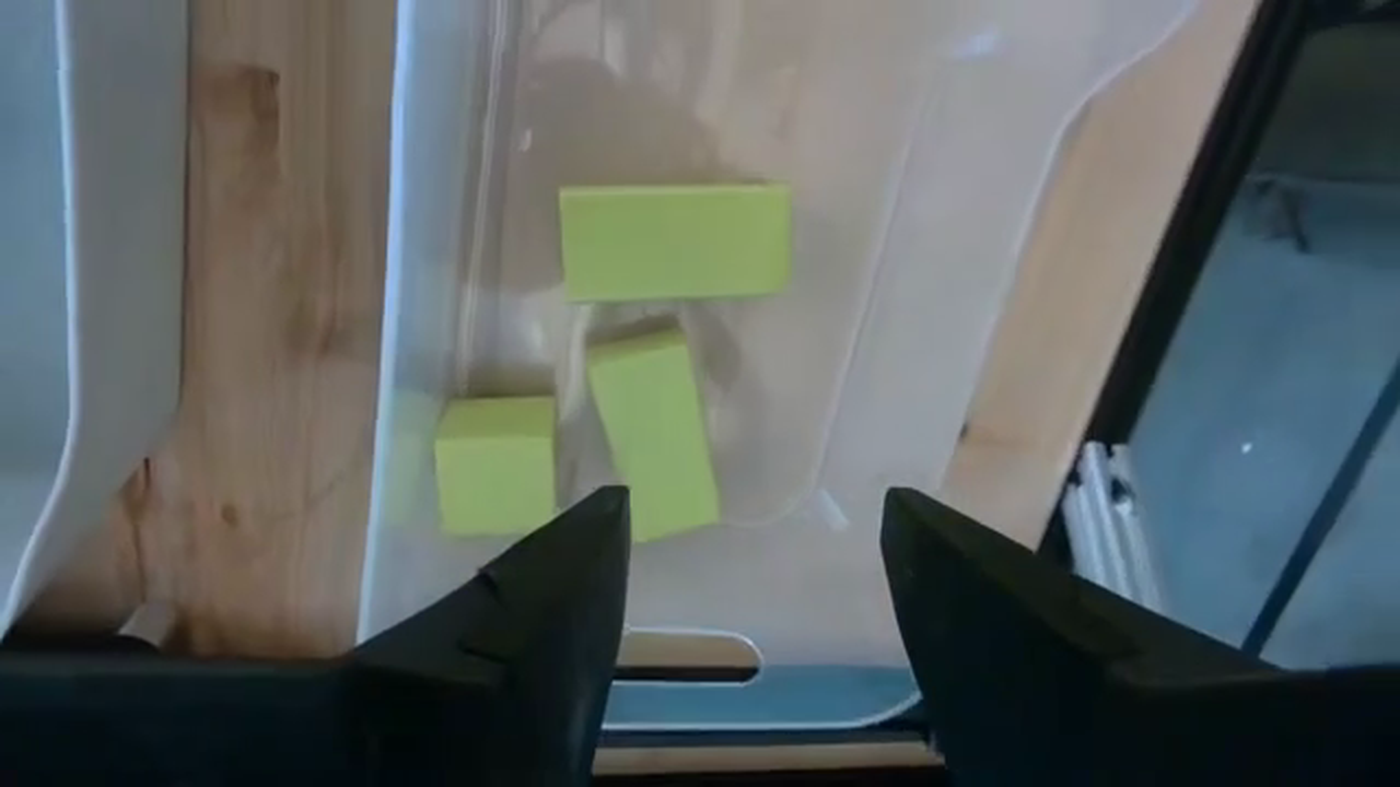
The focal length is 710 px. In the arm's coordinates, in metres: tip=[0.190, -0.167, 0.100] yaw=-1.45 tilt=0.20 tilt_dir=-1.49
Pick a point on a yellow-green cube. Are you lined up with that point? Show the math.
Yellow-green cube: pixel (639, 368)
Spot straight below the gripper: (671, 349)
Gap right in the picture ≈ -0.009 m
Gap up in the picture ≈ -0.005 m
Picture right, in the arm's axes = (cos(yaw), sin(yaw)) = (cos(-1.45), sin(-1.45)) = (0.121, -0.993)
Picture up, in the arm's axes = (-sin(yaw), cos(yaw)) = (0.993, 0.121)
Move = gap right × picture right + gap up × picture up = -0.009 × (0.121, -0.993) + (-0.005) × (0.993, 0.121) = (-0.006, 0.008) m
Target = tip + move = (0.190, -0.167) + (-0.006, 0.008) = (0.184, -0.159) m
Distance to move = √((-0.006)² + 0.008²) = 0.010 m
Lined up (within 0.02 m)? 0.010 < 0.02, so yes
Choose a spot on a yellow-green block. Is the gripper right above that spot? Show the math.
Yellow-green block: pixel (663, 241)
Spot straight below the gripper: (671, 349)
Gap right in the picture ≈ -0.001 m
Gap up in the picture ≈ 0.030 m
Picture right, in the arm's axes = (cos(yaw), sin(yaw)) = (cos(-1.45), sin(-1.45)) = (0.121, -0.993)
Picture up, in the arm's axes = (-sin(yaw), cos(yaw)) = (0.993, 0.121)
Move = gap right × picture right + gap up × picture up = -0.001 × (0.121, -0.993) + 0.030 × (0.993, 0.121) = (0.030, 0.005) m
Target = tip + move = (0.190, -0.167) + (0.030, 0.005) = (0.220, -0.162) m
Distance to move = √(0.030² + 0.005²) = 0.030 m
Lined up (within 0.02 m)? 0.030 ≥ 0.02, so no
